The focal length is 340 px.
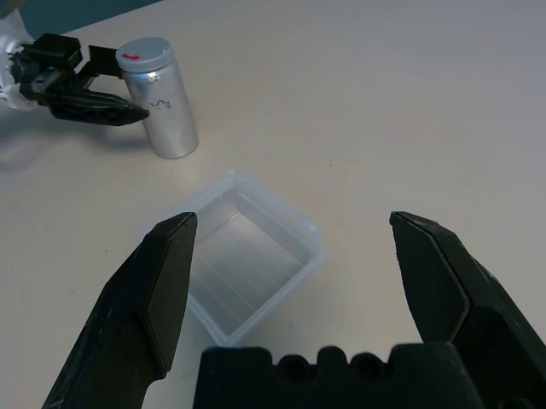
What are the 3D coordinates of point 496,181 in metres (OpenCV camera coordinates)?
(0.224, -0.022, 0.326)

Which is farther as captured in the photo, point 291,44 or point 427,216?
point 291,44

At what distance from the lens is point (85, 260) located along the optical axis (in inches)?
11.79

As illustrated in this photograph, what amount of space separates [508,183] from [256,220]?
0.247m

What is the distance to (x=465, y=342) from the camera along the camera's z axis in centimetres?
8.0

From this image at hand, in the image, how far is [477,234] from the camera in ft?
0.942

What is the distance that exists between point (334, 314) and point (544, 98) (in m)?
0.394

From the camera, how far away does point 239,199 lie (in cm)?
33.1

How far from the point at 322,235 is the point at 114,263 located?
185mm

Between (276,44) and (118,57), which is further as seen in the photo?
(276,44)

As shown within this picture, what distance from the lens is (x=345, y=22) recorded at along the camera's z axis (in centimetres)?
61.8

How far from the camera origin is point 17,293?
281 millimetres

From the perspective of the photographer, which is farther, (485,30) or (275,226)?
(485,30)

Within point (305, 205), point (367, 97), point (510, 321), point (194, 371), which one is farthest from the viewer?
point (367, 97)

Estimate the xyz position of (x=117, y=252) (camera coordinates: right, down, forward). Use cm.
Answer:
(-13.6, 4.4, 30.3)

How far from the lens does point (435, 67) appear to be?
18.94 inches

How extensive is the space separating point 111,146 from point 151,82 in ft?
0.470

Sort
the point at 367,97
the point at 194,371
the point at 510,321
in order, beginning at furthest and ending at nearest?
the point at 367,97 → the point at 194,371 → the point at 510,321

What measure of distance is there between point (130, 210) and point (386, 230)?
248 mm

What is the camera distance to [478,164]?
34.4cm

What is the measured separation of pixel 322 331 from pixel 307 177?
16.0 cm

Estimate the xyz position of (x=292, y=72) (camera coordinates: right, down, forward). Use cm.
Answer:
(3.6, -19.7, 50.2)

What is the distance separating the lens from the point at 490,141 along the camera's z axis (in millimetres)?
365
